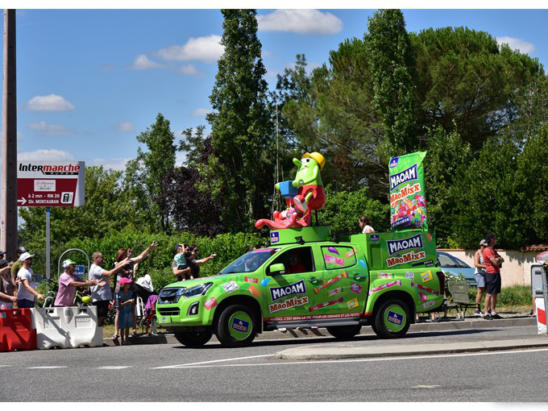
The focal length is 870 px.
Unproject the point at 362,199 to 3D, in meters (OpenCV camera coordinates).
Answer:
(4.53, -0.31, 44.66)

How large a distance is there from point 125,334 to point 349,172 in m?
34.9

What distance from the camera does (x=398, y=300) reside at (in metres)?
16.3

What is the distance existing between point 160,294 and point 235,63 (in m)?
33.9

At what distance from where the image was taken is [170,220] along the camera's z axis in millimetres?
59446

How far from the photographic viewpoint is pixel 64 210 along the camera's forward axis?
6759cm

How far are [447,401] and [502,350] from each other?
17.1ft

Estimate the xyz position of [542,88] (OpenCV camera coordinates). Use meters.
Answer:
(14.25, -6.22, 46.11)

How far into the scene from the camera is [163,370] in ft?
38.3

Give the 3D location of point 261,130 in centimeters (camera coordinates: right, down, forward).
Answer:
(-70, -423, 4885)

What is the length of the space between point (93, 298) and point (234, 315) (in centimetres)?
330

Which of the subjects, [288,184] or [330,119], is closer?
[288,184]

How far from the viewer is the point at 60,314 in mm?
16241

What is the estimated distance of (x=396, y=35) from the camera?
151 feet

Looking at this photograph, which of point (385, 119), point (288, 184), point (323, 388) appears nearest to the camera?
point (323, 388)

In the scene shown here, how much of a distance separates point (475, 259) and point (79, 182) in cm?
1108

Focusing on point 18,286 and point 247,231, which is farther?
point 247,231

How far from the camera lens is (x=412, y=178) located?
18500mm

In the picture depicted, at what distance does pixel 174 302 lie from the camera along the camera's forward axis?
15.1 meters

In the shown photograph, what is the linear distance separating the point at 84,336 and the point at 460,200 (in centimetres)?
2881

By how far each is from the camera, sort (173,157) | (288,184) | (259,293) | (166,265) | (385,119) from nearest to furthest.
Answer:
(259,293) → (288,184) → (166,265) → (385,119) → (173,157)

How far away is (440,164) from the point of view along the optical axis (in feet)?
150
